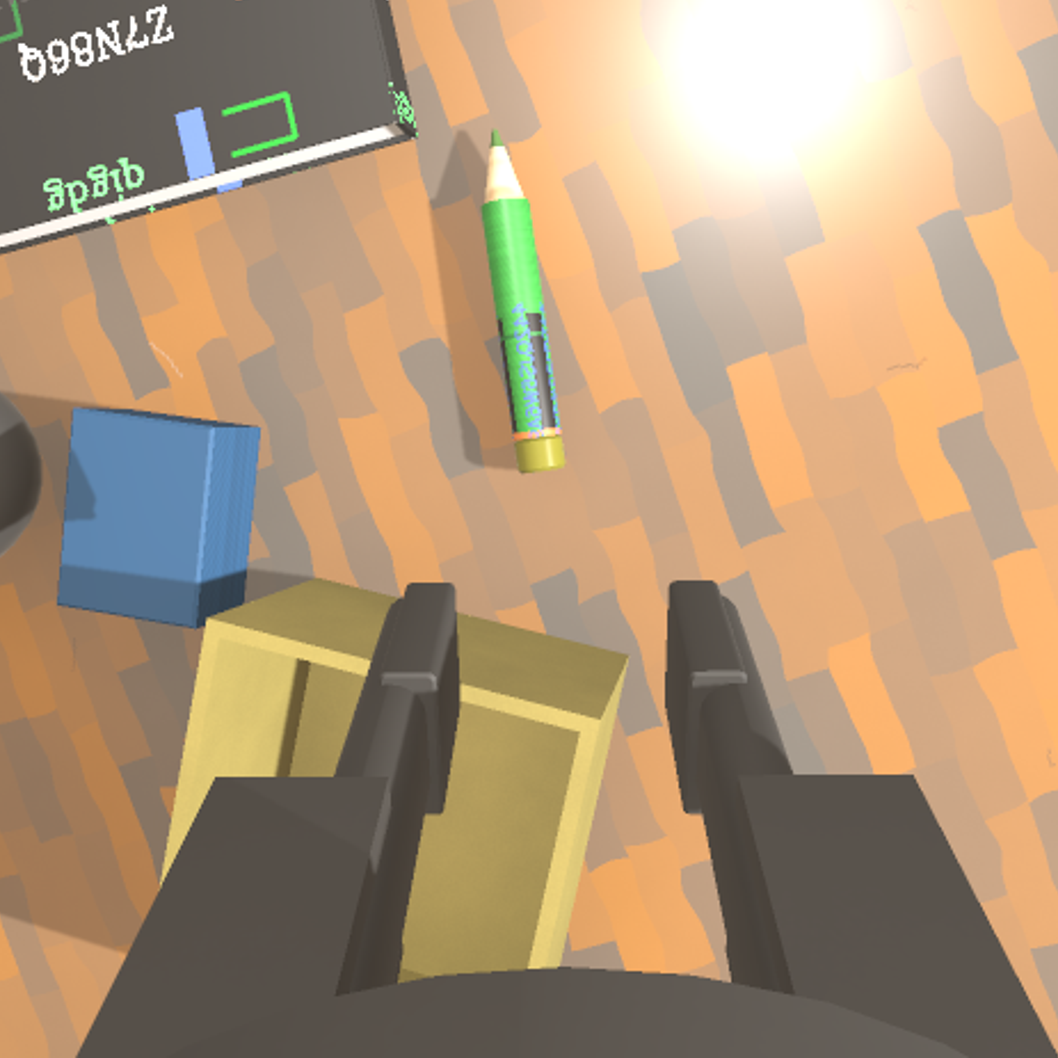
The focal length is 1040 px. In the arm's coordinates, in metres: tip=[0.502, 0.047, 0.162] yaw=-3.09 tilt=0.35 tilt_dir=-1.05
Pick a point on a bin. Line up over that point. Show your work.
Bin: pixel (492, 766)
Spot straight below the gripper: (637, 547)
Gap right in the image ≈ -0.044 m
Gap up in the image ≈ -0.068 m
Image right, in the arm's axes = (cos(yaw), sin(yaw)) = (cos(-3.09), sin(-3.09)) = (-0.999, -0.052)
Image up, in the arm's axes = (-sin(yaw), cos(yaw)) = (0.052, -0.999)
Move = gap right × image right + gap up × image up = -0.044 × (-0.999, -0.052) + (-0.068) × (0.052, -0.999) = (0.040, 0.070) m
Target = tip + move = (0.502, 0.047) + (0.040, 0.070) = (0.542, 0.117) m
Distance to move = √(0.040² + 0.070²) = 0.081 m
Already lined up (within 0.02 m)? 0.081 ≥ 0.02, so no
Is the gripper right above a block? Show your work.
Block: pixel (156, 515)
Spot straight below the gripper: (637, 547)
Gap right in the image ≈ -0.135 m
Gap up in the image ≈ 0.011 m
Image right, in the arm's axes = (cos(yaw), sin(yaw)) = (cos(-3.09), sin(-3.09)) = (-0.999, -0.052)
Image up, in the arm's axes = (-sin(yaw), cos(yaw)) = (0.052, -0.999)
Move = gap right × image right + gap up × image up = -0.135 × (-0.999, -0.052) + 0.011 × (0.052, -0.999) = (0.135, -0.004) m
Target = tip + move = (0.502, 0.047) + (0.135, -0.004) = (0.637, 0.043) m
Distance to move = √(0.135² + (-0.004)²) = 0.135 m
Lined up (within 0.02 m)? 0.135 ≥ 0.02, so no
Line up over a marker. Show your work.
Marker: pixel (519, 318)
Spot straight below the gripper: (637, 547)
Gap right in the image ≈ -0.032 m
Gap up in the image ≈ 0.066 m
Image right, in the arm's axes = (cos(yaw), sin(yaw)) = (cos(-3.09), sin(-3.09)) = (-0.999, -0.052)
Image up, in the arm's axes = (-sin(yaw), cos(yaw)) = (0.052, -0.999)
Move = gap right × image right + gap up × image up = -0.032 × (-0.999, -0.052) + 0.066 × (0.052, -0.999) = (0.035, -0.064) m
Target = tip + move = (0.502, 0.047) + (0.035, -0.064) = (0.537, -0.017) m
Distance to move = √(0.035² + (-0.064)²) = 0.073 m
Already lined up (within 0.02 m)? 0.073 ≥ 0.02, so no
